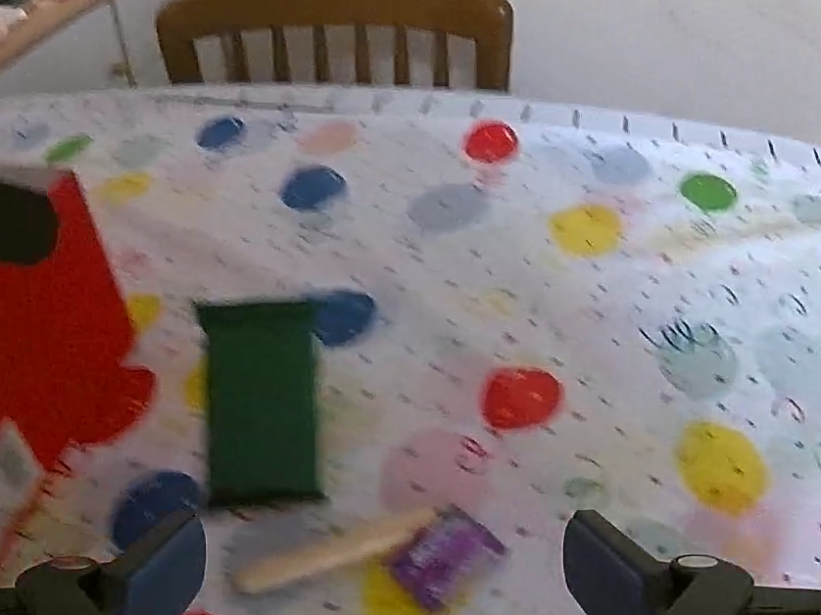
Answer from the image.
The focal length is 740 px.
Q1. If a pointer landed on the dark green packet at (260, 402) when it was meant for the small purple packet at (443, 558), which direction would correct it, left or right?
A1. right

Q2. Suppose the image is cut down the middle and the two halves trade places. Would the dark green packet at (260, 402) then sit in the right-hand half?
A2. yes

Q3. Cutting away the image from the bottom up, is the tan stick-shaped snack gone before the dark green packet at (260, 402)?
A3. yes

